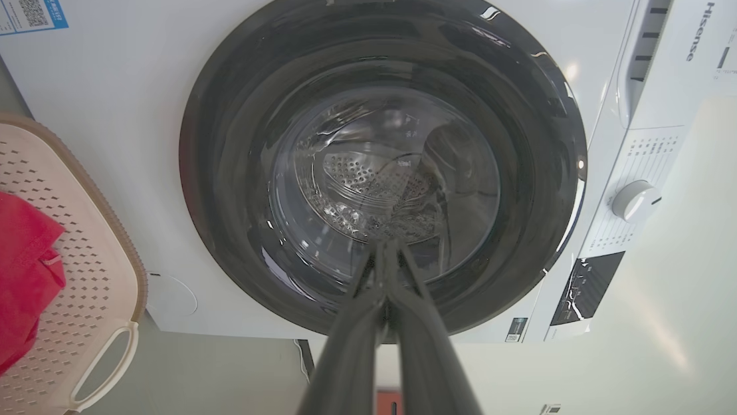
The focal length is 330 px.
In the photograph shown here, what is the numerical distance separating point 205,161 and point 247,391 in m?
0.95

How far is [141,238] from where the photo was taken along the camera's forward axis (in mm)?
516

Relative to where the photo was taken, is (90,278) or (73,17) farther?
(90,278)

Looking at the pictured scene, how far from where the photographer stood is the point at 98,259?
0.45m

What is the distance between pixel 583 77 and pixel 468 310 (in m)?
0.33

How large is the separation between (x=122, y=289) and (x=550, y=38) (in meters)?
0.60

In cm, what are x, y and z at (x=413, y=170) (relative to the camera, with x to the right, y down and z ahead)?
(5.9, -4.9, 42.9)

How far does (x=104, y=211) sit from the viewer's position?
1.356 feet

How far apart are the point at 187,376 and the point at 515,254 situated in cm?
79.8

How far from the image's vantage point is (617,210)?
0.38m

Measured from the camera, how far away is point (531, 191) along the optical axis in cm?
36.8

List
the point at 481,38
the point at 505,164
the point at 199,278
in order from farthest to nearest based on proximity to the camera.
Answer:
the point at 199,278, the point at 505,164, the point at 481,38

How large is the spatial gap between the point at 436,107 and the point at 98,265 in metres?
0.49

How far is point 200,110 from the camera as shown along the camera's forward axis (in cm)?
34.9

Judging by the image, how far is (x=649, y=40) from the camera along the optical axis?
0.927ft

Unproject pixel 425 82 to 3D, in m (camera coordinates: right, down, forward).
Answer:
(0.060, -0.131, 0.332)

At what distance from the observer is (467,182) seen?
41.0 centimetres

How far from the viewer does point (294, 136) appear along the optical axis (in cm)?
39.2

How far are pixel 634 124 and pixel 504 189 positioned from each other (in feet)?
0.50

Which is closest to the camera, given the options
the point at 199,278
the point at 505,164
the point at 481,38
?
the point at 481,38

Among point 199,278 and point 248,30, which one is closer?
point 248,30

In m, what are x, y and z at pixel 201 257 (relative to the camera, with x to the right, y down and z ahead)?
(-0.261, 0.077, 0.523)

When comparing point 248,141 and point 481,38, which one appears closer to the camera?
point 481,38
